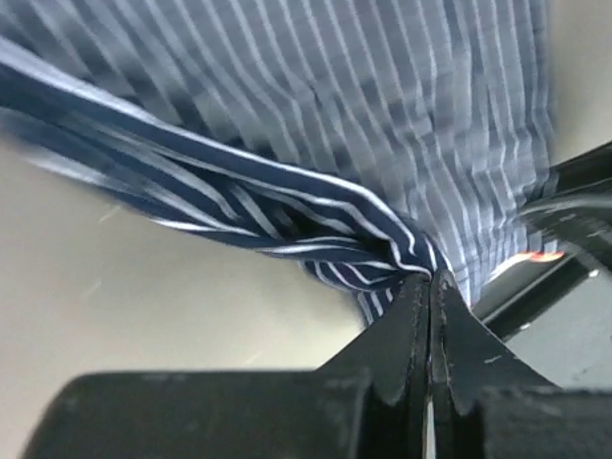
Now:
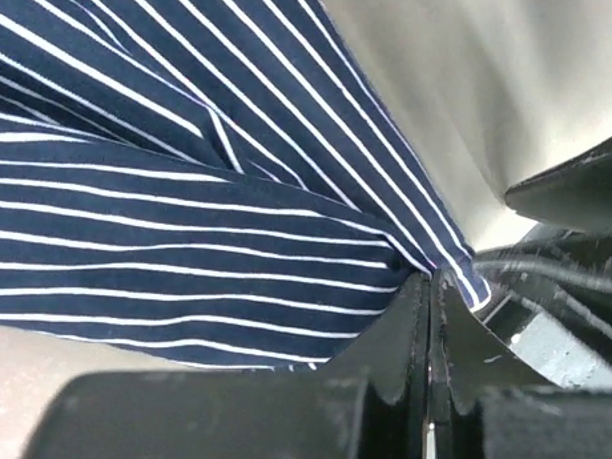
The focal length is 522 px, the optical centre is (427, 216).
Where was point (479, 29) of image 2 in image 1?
out of view
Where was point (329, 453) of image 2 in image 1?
on the gripper
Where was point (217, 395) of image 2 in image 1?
on the gripper
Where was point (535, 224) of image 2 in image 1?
out of view
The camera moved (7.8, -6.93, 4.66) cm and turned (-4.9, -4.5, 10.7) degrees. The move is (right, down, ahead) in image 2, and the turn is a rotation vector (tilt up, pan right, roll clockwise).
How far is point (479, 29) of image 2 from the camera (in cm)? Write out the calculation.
Match in image 1: out of view, so can't triangulate
Depth ≈ 17.5 cm
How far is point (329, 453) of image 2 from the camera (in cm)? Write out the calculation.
Match in image 1: it moves with the camera, so can't triangulate
Depth ≈ 3.2 cm
